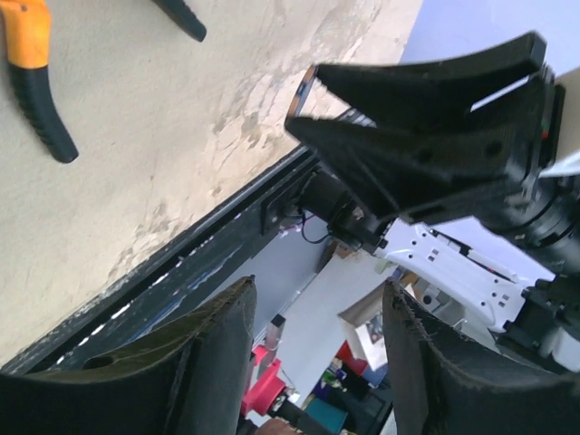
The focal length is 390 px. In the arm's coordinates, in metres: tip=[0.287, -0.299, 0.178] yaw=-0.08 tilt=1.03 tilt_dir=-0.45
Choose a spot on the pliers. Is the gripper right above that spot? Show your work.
Pliers: at (31, 61)
Where the gripper would land: (42, 104)
Gap right in the picture ≈ 0.009 m (measured parallel to the ground, though from here the point appears left of the landing spot)
Gap up in the picture ≈ 0.020 m
Picture right, in the arm's axes = (cos(yaw), sin(yaw)) = (cos(-0.08), sin(-0.08)) = (0.997, -0.080)
Picture up, in the arm's axes = (-sin(yaw), cos(yaw)) = (0.080, 0.997)
Move = gap right × picture right + gap up × picture up = 0.009 × (0.997, -0.080) + 0.020 × (0.080, 0.997) = (0.011, 0.019) m
Target = tip + move = (0.287, -0.299) + (0.011, 0.019) = (0.298, -0.280) m
Distance to move = √(0.011² + 0.019²) = 0.022 m
Lined up (within 0.02 m)? 0.022 ≥ 0.02, so no
